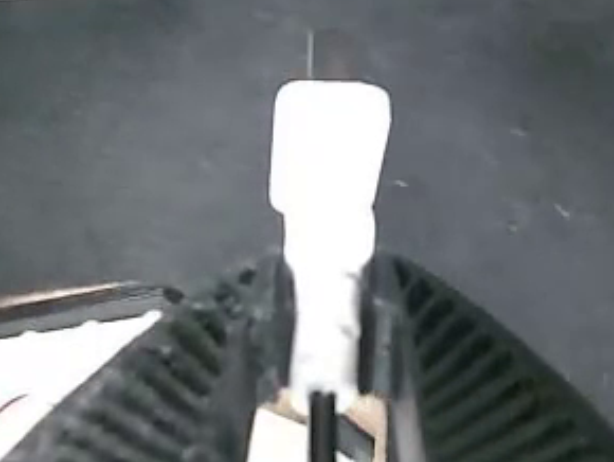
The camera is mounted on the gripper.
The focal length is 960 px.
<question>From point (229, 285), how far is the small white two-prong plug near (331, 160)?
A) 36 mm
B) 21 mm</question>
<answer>B</answer>
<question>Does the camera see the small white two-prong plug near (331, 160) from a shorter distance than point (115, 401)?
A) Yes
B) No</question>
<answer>B</answer>
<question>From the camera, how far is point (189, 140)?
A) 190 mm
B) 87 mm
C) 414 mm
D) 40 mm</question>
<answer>A</answer>
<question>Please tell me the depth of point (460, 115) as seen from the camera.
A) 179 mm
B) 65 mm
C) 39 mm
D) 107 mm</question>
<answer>A</answer>
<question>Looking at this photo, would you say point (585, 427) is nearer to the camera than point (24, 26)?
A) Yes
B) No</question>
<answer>A</answer>
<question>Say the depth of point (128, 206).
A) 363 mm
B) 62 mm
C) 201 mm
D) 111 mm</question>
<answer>C</answer>
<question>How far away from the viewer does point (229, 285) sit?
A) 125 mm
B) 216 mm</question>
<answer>A</answer>
